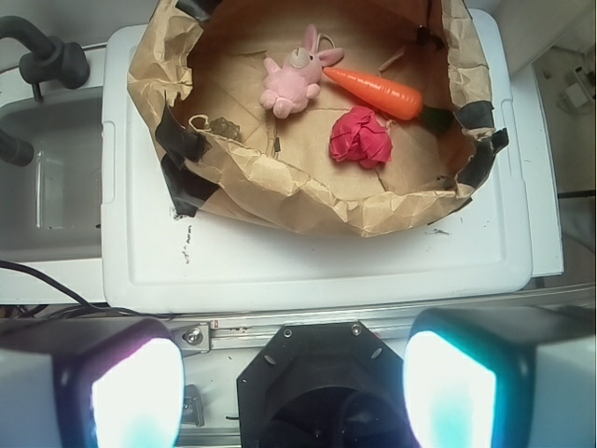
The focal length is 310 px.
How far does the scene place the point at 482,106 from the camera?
7.54 inches

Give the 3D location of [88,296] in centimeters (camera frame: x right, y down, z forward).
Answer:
(-20.1, 7.0, 30.7)

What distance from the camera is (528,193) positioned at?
293 millimetres

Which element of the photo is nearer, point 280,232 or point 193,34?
point 193,34

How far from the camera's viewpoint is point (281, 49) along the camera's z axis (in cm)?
30.9

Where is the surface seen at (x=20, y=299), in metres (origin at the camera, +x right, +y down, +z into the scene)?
(-0.283, 0.076, 0.308)

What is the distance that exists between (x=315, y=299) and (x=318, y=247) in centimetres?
4.9

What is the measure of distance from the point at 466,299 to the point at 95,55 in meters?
0.475

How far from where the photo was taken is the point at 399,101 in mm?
285

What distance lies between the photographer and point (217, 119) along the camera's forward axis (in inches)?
11.13

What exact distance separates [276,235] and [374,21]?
9.40 inches

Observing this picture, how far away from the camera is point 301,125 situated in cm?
30.6

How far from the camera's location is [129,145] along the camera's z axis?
311 mm

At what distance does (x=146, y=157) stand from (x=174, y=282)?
130 mm

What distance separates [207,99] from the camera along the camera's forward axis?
0.308m

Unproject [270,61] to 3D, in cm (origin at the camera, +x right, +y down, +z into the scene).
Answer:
(-1.2, -15.8, 28.5)

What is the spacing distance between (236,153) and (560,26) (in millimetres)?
286

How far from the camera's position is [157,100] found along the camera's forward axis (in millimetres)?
200

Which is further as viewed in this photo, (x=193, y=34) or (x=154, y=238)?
(x=154, y=238)

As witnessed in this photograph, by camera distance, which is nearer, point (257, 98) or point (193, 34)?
point (193, 34)

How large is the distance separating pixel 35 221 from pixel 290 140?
0.950 feet
